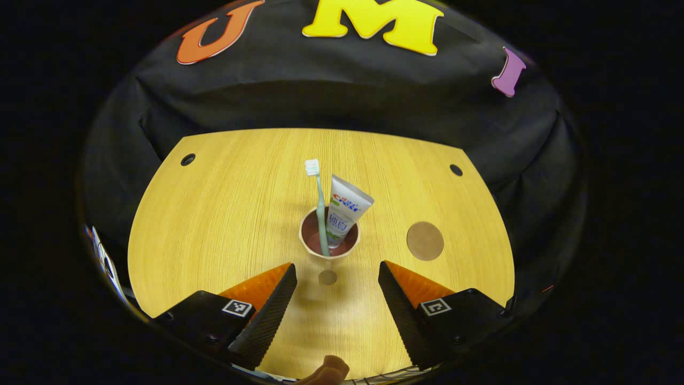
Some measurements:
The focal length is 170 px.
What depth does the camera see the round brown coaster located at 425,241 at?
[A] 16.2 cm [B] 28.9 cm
[B]
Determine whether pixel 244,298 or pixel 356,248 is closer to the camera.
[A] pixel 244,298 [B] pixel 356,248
[A]
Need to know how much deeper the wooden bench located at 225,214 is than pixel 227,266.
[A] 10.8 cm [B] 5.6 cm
[B]
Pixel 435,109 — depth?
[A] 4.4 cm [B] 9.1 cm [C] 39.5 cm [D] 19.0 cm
[C]
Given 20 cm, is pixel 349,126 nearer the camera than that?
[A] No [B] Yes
[A]
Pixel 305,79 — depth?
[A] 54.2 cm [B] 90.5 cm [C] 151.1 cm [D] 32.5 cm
[D]
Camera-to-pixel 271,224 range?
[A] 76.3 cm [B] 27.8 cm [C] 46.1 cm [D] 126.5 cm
[B]
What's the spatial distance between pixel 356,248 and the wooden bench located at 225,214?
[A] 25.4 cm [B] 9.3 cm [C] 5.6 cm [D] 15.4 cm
[A]
